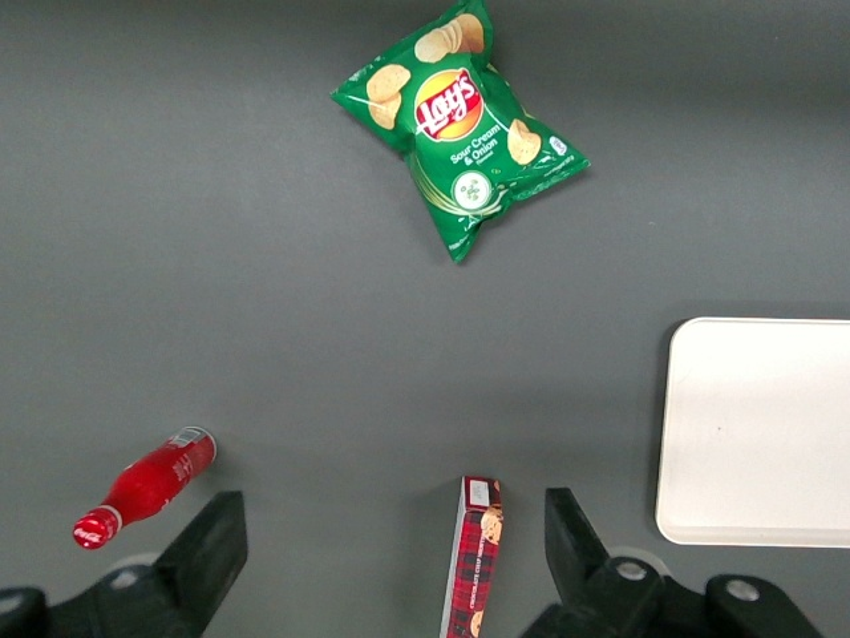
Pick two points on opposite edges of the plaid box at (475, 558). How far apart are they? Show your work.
True span ≈ 4.5 cm
Opposite edges: (451, 555), (496, 562)
Span in pixels = √((496 - 451)² + (562 - 555)²) = 46 px
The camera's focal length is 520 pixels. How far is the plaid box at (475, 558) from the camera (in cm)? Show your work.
Depth = focal length × true span / span in pixels = 520 × 4.5 / 46 = 50.9 cm
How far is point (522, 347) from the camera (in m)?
0.577
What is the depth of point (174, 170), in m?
0.551
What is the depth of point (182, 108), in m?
0.543
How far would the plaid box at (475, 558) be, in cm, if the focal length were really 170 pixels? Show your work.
Depth = focal length × true span / span in pixels = 170 × 4.5 / 46 = 16.6 cm
